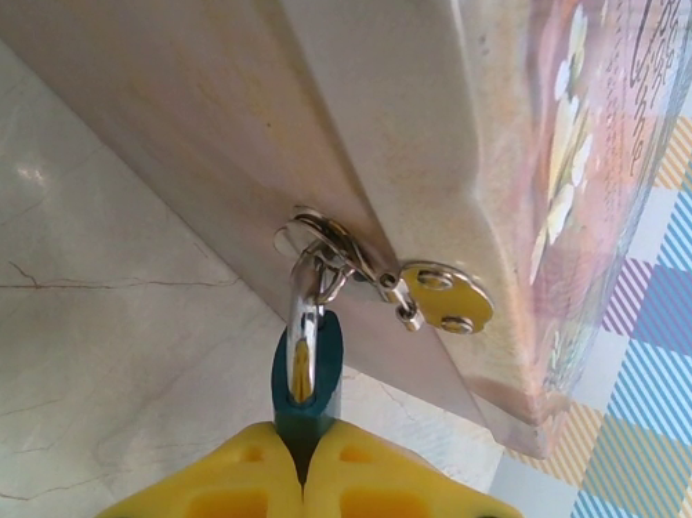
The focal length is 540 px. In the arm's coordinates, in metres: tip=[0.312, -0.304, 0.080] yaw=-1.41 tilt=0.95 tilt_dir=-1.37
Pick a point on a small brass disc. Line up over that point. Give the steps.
Small brass disc: pixel (448, 296)
Going straight down, the gripper lands at: (91, 347)
Error right in the picture ≈ 0.010 m
Error up in the picture ≈ 0.033 m
Picture right, in the arm's axes = (cos(yaw), sin(yaw)) = (cos(-1.41), sin(-1.41)) = (0.160, -0.987)
Picture up, in the arm's axes = (-sin(yaw), cos(yaw)) = (0.987, 0.160)
Move = error right × picture right + error up × picture up = 0.010 × (0.160, -0.987) + 0.033 × (0.987, 0.160) = (0.034, -0.005) m
New position = tip + move = (0.312, -0.304) + (0.034, -0.005) = (0.346, -0.309) m
Distance to move = √(0.034² + (-0.005)²) = 0.034 m
Lined up to begin with (within 0.02 m)? 0.034 ≥ 0.02, so no
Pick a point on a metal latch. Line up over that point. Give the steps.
Metal latch: pixel (330, 254)
Going straight down, the gripper lands at: (91, 347)
Error right in the picture ≈ 0.006 m
Error up in the picture ≈ 0.037 m
Picture right, in the arm's axes = (cos(yaw), sin(yaw)) = (cos(-1.41), sin(-1.41)) = (0.160, -0.987)
Picture up, in the arm's axes = (-sin(yaw), cos(yaw)) = (0.987, 0.160)
Move = error right × picture right + error up × picture up = 0.006 × (0.160, -0.987) + 0.037 × (0.987, 0.160) = (0.037, 0.000) m
New position = tip + move = (0.312, -0.304) + (0.037, 0.000) = (0.349, -0.304) m
Distance to move = √(0.037² + 0.000²) = 0.037 m
Lined up to begin with (within 0.02 m)? 0.037 ≥ 0.02, so no
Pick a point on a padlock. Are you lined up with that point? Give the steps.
Padlock: pixel (308, 390)
Going straight down, the gripper lands at: (91, 347)
Error right in the picture ≈ -0.001 m
Error up in the picture ≈ 0.016 m (as if seen from straight overhead; perspective puts the point's pixel below the landing spot)
Picture right, in the arm's axes = (cos(yaw), sin(yaw)) = (cos(-1.41), sin(-1.41)) = (0.160, -0.987)
Picture up, in the arm's axes = (-sin(yaw), cos(yaw)) = (0.987, 0.160)
Move = error right × picture right + error up × picture up = -0.001 × (0.160, -0.987) + 0.016 × (0.987, 0.160) = (0.016, 0.004) m
New position = tip + move = (0.312, -0.304) + (0.016, 0.004) = (0.328, -0.300) m
Distance to move = √(0.016² + 0.004²) = 0.016 m
Lined up (within 0.02 m)? 0.016 < 0.02, so yes
